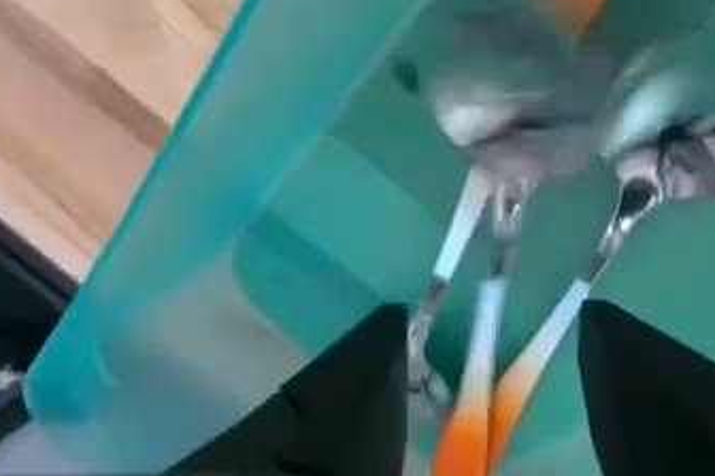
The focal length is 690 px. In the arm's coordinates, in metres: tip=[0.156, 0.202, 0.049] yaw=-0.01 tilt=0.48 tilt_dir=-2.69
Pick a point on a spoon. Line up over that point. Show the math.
Spoon: at (686, 158)
Spot straight below the gripper: (588, 172)
Gap right in the picture ≈ 0.020 m
Gap up in the picture ≈ 0.008 m
Picture right, in the arm's axes = (cos(yaw), sin(yaw)) = (cos(-0.01), sin(-0.01)) = (1.000, -0.010)
Picture up, in the arm's axes = (-sin(yaw), cos(yaw)) = (0.010, 1.000)
Move = gap right × picture right + gap up × picture up = 0.020 × (1.000, -0.010) + 0.008 × (0.010, 1.000) = (0.020, 0.008) m
Target = tip + move = (0.156, 0.202) + (0.020, 0.008) = (0.176, 0.210) m
Distance to move = √(0.020² + 0.008²) = 0.022 m
Lined up before moving (within 0.02 m)? 0.022 ≥ 0.02, so no
